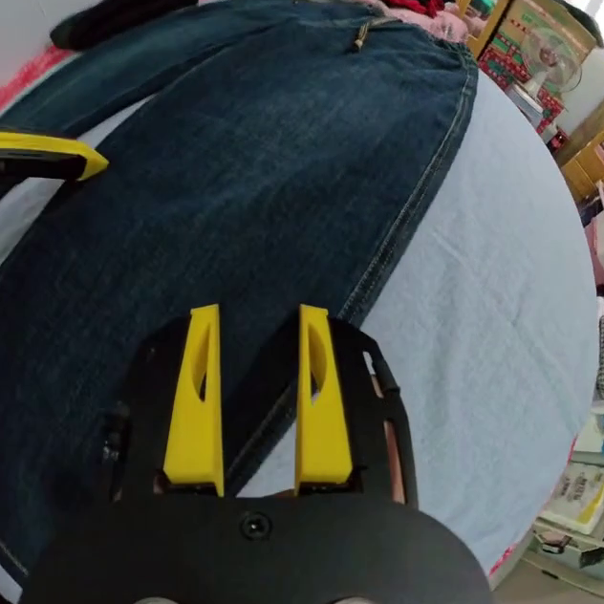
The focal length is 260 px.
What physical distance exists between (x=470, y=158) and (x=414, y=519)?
0.283m

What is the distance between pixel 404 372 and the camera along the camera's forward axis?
0.488 ft

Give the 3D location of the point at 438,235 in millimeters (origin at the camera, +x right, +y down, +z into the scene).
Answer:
(98, -48, 176)

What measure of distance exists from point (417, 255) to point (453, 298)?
3.8 cm

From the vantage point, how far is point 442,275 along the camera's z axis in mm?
168

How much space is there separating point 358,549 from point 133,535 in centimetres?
4.7

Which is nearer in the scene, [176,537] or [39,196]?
[176,537]

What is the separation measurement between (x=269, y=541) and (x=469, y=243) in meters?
0.216

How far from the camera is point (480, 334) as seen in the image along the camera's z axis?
16.5cm

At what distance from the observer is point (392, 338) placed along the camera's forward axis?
0.500ft

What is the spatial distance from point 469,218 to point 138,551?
10.15 inches

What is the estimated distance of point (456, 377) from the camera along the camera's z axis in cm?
15.4

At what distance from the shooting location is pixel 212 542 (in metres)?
0.036

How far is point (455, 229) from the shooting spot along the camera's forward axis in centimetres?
18.1

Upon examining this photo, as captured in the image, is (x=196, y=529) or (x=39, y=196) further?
(x=39, y=196)

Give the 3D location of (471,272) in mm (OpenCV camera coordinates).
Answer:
(124, -23, 174)

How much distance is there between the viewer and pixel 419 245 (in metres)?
0.171

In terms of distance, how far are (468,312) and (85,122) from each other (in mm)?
409

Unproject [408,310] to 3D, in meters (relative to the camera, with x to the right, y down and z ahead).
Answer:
(0.066, 0.004, 0.158)

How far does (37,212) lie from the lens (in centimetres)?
16.3

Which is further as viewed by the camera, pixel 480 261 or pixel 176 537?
pixel 480 261
